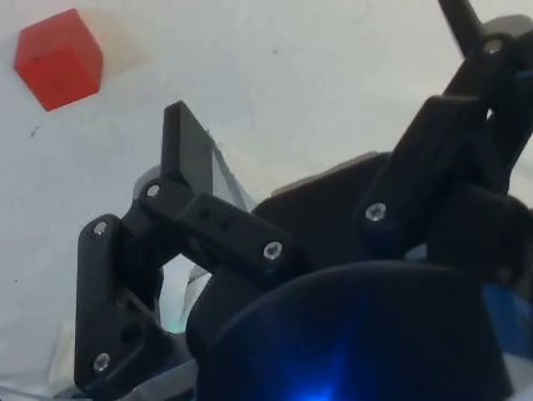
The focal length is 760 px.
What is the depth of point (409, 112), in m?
0.692
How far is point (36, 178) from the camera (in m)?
0.722
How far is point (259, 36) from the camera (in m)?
0.628
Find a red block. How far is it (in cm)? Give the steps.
Pixel: (58, 57)
Edges: (42, 22), (74, 100)
Span in pixels = sqrt((74 - 42)^2 + (100 - 22)^2) = 84 px
Actual span: about 6.7 cm
Depth = focal length * actual span / span in pixels = 760 * 6.7 / 84 = 60.6 cm
